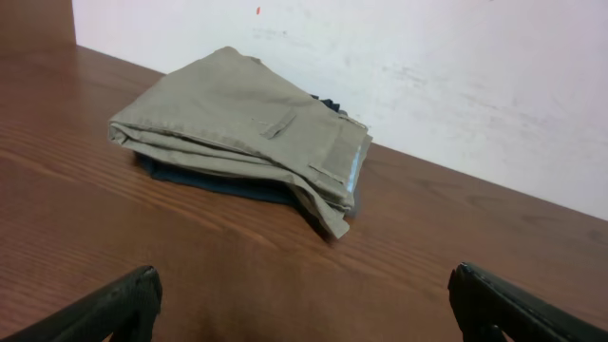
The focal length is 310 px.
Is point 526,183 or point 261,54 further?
point 526,183

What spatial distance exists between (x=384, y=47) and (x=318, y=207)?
0.344 m

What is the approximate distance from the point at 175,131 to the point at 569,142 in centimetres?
65.8

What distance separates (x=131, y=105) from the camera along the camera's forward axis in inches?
13.54

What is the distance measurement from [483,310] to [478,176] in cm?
61.3

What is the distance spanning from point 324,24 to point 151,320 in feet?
1.698

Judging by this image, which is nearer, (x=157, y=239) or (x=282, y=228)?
(x=157, y=239)

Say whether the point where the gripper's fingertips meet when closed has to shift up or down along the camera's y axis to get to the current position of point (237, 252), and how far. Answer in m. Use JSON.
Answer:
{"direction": "down", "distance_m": 0.044}

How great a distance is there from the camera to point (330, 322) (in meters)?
0.265

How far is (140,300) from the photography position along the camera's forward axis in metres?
0.083

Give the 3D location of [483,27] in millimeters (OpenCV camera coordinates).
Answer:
(280, -229, 483)

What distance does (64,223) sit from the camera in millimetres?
270

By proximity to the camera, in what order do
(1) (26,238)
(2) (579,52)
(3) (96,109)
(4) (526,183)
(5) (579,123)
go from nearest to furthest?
(1) (26,238) → (3) (96,109) → (2) (579,52) → (5) (579,123) → (4) (526,183)

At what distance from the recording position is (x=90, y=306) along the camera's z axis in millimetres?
66

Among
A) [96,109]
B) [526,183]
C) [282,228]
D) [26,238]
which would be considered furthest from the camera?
[526,183]

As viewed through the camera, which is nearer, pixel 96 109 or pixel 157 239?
pixel 157 239

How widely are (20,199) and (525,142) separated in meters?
0.731

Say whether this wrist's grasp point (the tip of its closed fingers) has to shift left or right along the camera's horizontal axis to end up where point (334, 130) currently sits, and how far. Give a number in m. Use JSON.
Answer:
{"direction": "right", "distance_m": 0.043}

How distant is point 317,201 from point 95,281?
196mm

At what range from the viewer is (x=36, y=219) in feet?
0.871

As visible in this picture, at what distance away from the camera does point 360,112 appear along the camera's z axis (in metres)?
0.582

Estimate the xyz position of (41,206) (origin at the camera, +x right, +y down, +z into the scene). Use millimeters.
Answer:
(-241, 32, 277)

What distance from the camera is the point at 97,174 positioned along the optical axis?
1.085 feet

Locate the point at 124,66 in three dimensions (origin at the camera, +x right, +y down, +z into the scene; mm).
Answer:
(-345, -201, 582)

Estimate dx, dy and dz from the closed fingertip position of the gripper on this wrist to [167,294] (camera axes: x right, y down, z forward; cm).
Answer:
(-10.9, 6.5, 14.9)

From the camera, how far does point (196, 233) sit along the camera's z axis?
11.98 inches

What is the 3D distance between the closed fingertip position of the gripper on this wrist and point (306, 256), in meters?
0.230
